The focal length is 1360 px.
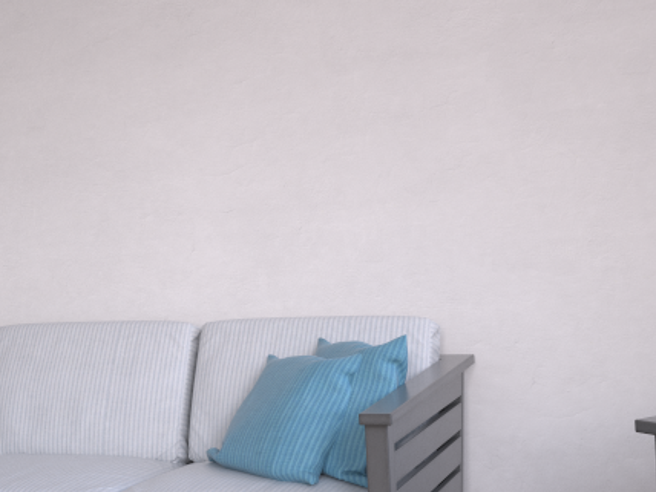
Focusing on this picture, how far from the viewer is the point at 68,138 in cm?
407

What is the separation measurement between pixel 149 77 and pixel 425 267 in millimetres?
998

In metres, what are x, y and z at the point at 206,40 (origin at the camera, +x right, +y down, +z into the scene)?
(-0.35, -0.60, 3.92)

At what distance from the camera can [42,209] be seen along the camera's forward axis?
161 inches

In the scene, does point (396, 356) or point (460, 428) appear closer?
point (396, 356)

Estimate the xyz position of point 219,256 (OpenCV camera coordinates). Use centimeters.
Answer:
(-31, 3, 392)

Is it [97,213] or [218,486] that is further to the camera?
[97,213]

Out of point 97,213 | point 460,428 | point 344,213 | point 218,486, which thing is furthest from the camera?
point 97,213

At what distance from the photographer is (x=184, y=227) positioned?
3.95 meters

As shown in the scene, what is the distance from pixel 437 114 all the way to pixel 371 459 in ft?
3.75

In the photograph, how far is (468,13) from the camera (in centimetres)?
368

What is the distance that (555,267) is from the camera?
3614mm

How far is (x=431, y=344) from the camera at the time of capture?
352cm

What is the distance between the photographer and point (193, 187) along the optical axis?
3938 mm

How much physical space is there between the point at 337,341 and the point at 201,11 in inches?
42.0

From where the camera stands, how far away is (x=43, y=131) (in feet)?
13.4

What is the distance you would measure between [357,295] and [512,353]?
1.47 ft

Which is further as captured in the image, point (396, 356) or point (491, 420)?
point (491, 420)

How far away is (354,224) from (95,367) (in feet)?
2.71

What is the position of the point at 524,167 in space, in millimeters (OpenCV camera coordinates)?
(514, -206, 3636)

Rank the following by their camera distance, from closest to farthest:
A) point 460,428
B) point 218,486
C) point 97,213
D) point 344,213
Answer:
point 218,486, point 460,428, point 344,213, point 97,213

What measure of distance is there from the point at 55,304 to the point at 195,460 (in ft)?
2.57

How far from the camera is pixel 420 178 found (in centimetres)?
372
